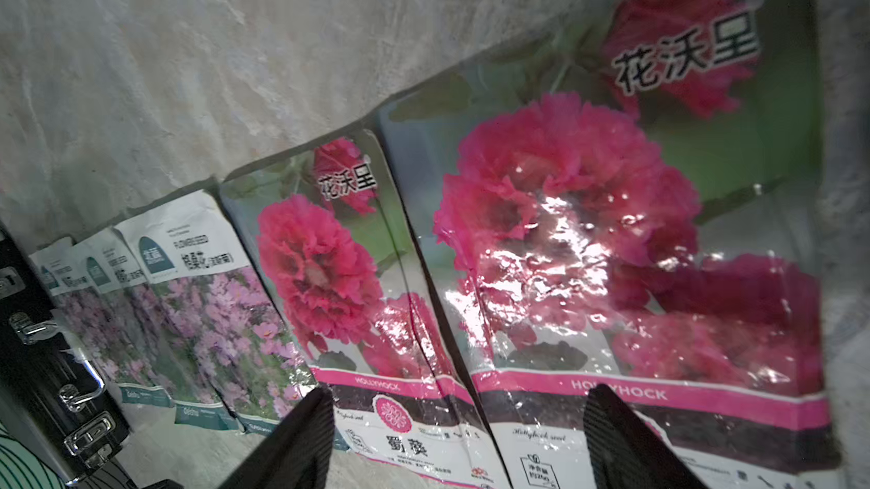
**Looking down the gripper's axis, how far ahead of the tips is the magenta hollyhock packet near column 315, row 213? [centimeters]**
7.1 cm

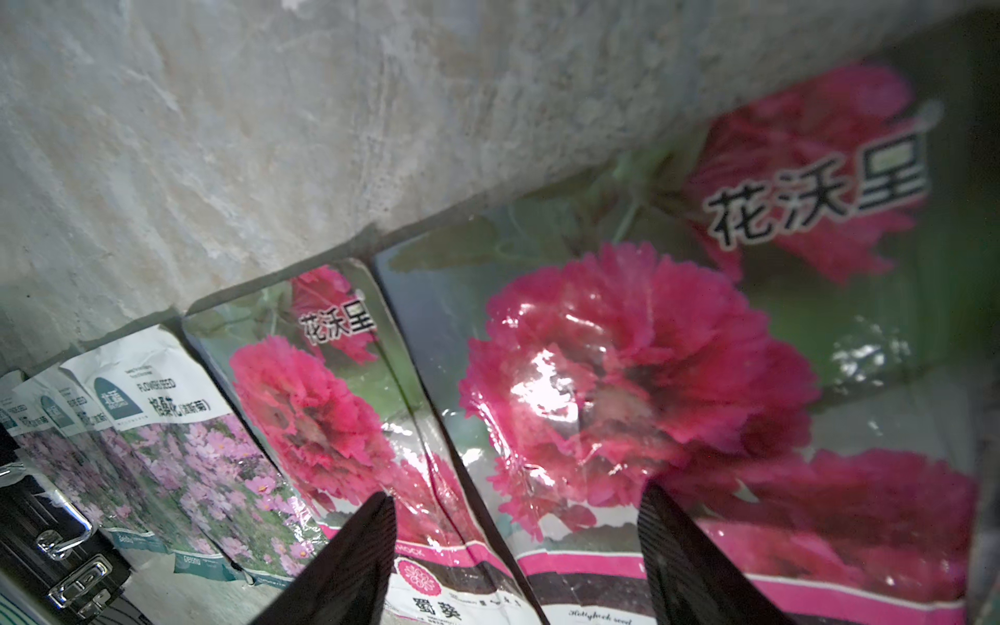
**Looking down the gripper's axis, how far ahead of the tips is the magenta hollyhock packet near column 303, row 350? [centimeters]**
3.4 cm

